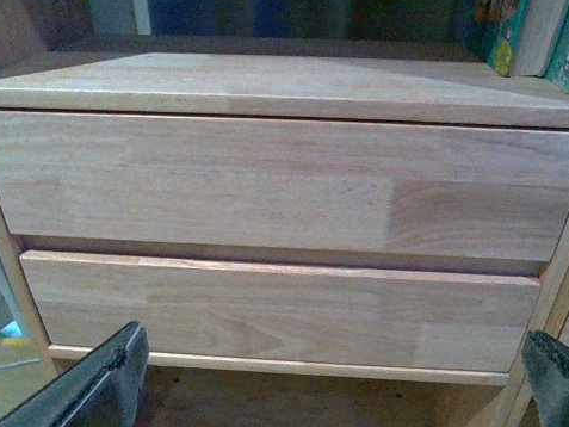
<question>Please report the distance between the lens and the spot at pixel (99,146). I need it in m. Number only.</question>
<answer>0.436</answer>
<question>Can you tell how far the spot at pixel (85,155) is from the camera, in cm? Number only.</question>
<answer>44.2</answer>
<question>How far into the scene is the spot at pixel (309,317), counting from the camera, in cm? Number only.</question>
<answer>51.2</answer>
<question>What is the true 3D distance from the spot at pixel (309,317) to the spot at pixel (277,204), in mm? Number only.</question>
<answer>142</answer>
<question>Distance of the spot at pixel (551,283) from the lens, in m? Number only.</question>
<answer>0.465</answer>
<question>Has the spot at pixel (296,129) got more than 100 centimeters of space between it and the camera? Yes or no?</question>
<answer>no</answer>
